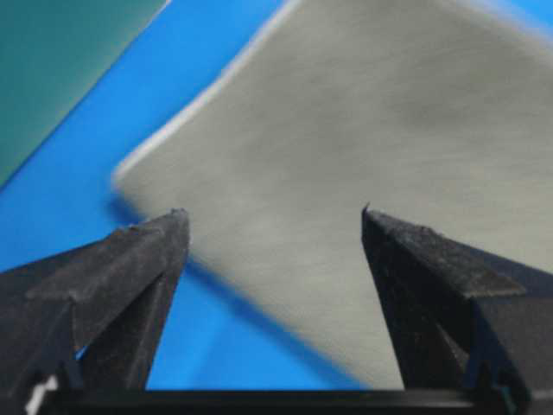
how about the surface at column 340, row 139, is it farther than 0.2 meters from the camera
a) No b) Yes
b
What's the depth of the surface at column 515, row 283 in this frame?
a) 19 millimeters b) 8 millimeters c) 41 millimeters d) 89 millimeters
d
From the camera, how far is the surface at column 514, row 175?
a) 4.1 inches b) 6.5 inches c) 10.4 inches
c
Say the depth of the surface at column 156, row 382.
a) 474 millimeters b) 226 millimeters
b
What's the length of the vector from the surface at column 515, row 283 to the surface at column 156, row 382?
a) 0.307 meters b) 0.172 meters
b
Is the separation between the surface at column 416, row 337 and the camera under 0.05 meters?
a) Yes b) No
b
